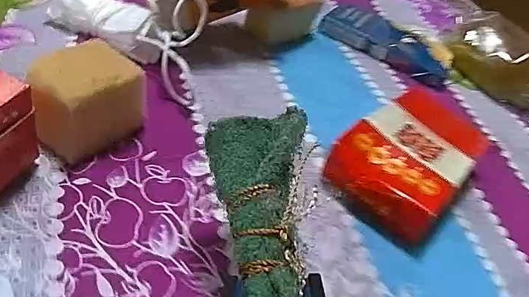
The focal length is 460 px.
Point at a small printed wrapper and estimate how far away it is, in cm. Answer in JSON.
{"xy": [404, 159], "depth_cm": 20.2}
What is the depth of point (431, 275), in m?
0.185
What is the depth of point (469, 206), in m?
0.225
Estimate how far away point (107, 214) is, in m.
0.165
